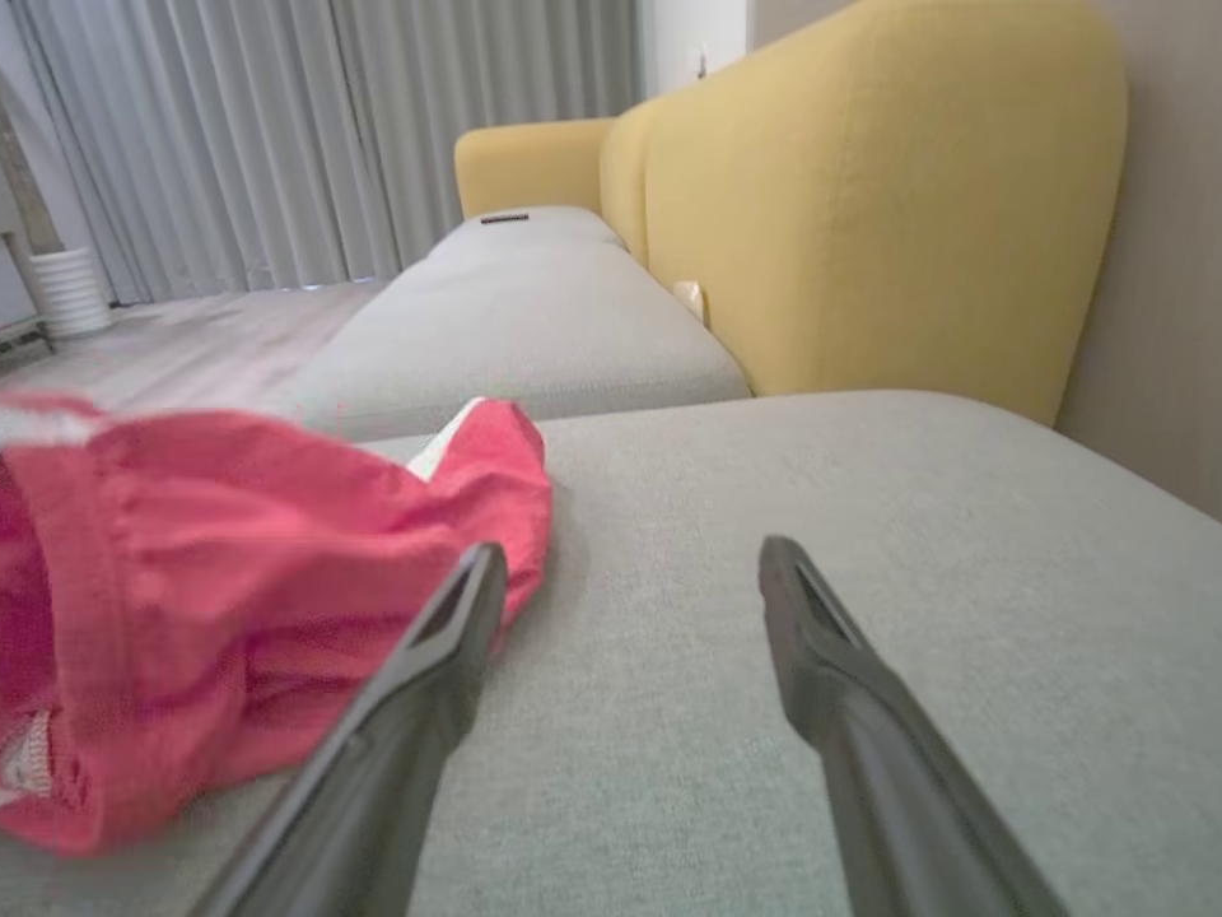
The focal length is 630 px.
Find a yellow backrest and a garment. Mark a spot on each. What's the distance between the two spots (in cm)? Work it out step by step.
Yellow backrest: pixel (876, 191), depth ~ 55.1 cm
Garment: pixel (189, 600), depth ~ 19.0 cm
Offset across the image ~ 47.5 cm
Depth offset = 55.1 - 19.0 = 36.1 cm
Total distance = sqrt(offset across the image**2 + depth offset**2) = sqrt(47.5**2 + 36.1**2) = 59.7 cm
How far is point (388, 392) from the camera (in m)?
0.674
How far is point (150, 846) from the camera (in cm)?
19.2
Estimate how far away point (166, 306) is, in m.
3.427
